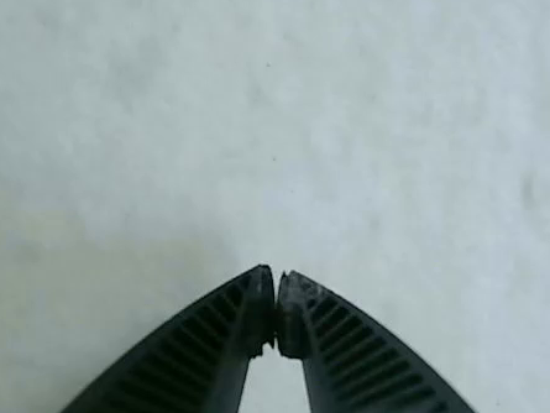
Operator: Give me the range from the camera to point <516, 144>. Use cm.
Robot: 18.1 cm, roughly.
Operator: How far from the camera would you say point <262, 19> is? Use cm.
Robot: About 17.3 cm.
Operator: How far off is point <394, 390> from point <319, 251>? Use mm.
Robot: I get 74 mm.
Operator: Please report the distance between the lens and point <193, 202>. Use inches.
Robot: The camera is 6.4 in from point <193, 202>.
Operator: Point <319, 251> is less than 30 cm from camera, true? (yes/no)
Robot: yes
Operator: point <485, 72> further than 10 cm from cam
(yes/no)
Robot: yes
